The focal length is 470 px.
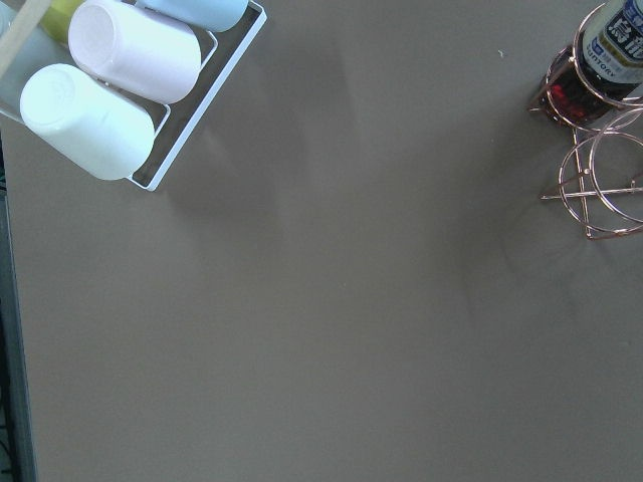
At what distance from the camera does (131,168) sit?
405 mm

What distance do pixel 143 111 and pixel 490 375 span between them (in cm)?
39.9

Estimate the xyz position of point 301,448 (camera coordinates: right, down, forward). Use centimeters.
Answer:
(-2.0, 20.1, 45.9)

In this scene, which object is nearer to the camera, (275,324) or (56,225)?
(275,324)

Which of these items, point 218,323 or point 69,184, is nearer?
point 218,323

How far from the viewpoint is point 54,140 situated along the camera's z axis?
1.143 ft

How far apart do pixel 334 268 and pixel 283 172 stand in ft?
0.371

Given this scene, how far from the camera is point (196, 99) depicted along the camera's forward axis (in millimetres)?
498

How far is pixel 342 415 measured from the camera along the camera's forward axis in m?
0.457

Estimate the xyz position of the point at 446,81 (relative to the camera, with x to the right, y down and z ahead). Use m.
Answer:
(0.126, -0.164, 0.473)

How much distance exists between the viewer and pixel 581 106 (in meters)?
0.402

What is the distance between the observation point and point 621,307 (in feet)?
1.429

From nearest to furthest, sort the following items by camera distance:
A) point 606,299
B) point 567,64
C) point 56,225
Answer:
point 567,64, point 606,299, point 56,225

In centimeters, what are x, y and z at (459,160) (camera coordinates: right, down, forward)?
(13.7, -8.3, 46.5)

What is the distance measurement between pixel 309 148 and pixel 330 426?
0.280 metres

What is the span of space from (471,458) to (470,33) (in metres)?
0.418

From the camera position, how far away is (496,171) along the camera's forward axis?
1.509ft

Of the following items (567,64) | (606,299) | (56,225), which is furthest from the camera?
(56,225)

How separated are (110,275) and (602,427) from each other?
507mm

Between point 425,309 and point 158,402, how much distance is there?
0.943 feet

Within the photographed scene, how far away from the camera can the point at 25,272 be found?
50.9cm

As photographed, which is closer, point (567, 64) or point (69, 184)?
point (567, 64)

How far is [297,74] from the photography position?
49.2cm
